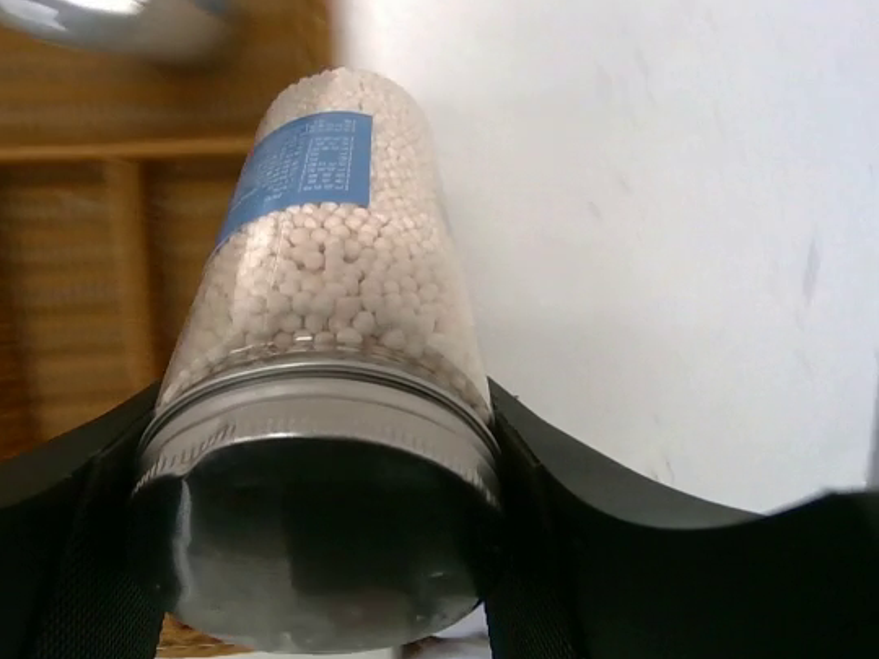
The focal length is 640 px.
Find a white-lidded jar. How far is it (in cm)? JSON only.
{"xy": [319, 487], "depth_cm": 8.3}
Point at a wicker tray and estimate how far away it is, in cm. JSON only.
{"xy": [34, 192], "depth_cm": 34.4}
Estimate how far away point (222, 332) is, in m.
0.098
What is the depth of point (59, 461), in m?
0.088
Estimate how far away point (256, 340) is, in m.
0.095
